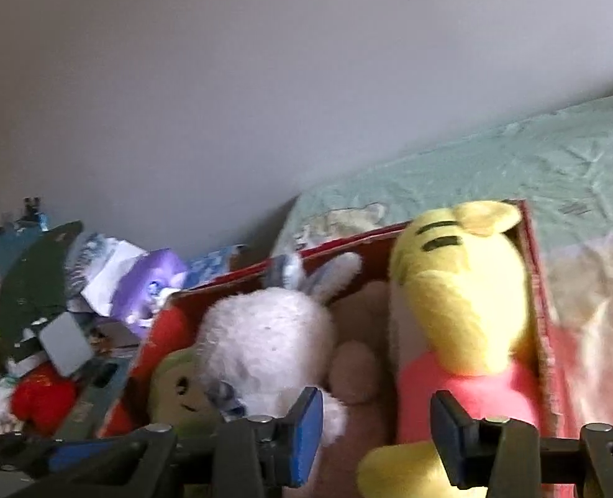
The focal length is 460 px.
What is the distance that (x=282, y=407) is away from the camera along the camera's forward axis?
211mm

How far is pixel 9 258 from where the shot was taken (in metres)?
0.917

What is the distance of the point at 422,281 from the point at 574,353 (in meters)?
0.190

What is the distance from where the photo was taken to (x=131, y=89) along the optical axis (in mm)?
692

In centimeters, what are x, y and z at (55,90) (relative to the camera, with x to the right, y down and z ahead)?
(-46.1, -28.9, 71.8)

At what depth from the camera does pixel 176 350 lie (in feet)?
1.204

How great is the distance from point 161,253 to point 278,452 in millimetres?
658

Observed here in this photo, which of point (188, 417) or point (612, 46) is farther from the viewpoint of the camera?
point (612, 46)

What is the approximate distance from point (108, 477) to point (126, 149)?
78.2 cm

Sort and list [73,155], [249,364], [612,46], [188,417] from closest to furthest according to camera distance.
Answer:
[249,364]
[188,417]
[612,46]
[73,155]

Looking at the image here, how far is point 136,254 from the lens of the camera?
0.732 metres

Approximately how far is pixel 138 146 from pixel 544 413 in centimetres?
75.9

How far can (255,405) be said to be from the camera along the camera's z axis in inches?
8.31

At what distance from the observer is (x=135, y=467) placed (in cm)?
7.8

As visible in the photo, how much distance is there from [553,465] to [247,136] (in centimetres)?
68.0

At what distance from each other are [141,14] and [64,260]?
1.308 ft

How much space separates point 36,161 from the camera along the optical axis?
82.7cm

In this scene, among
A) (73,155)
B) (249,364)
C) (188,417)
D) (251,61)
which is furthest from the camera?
(73,155)

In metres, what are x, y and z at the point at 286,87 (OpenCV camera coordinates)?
(-0.034, -0.232, 0.642)

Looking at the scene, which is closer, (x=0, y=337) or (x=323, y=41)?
(x=323, y=41)

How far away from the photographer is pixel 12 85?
0.727m

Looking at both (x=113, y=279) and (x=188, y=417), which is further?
(x=113, y=279)

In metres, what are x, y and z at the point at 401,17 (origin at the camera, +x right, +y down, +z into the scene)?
(0.112, -0.303, 0.542)
